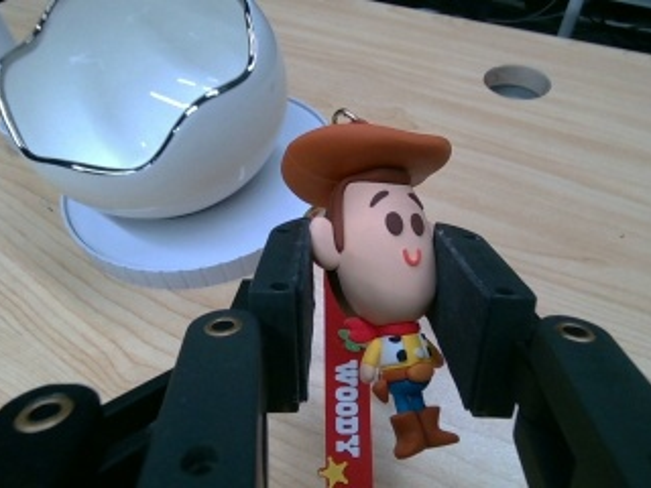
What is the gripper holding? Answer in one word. Keychain
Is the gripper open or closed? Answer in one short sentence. The gripper is closed on an object.
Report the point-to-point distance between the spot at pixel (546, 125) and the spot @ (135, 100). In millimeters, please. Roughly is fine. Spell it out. two hundred sixty-one millimetres
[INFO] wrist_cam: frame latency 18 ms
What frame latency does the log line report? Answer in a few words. 18 ms
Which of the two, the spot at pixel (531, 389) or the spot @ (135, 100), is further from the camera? the spot @ (135, 100)
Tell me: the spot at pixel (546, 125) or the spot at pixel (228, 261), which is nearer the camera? the spot at pixel (228, 261)
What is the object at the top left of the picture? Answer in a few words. A white rounded bowl-like container
